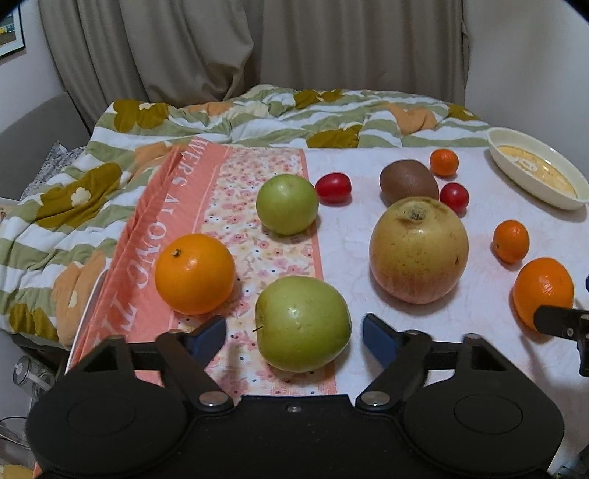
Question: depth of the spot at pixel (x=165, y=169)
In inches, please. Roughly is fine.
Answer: About 12 inches

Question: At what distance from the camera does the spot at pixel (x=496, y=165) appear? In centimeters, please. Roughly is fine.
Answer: About 30 centimeters

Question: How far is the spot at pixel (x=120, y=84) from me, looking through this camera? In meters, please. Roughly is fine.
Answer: About 1.01 meters

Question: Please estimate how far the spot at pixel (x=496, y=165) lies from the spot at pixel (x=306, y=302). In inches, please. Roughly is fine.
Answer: About 14 inches

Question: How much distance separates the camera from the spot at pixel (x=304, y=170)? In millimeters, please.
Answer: About 310 millimeters

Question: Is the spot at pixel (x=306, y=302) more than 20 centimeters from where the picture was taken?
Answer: Nope

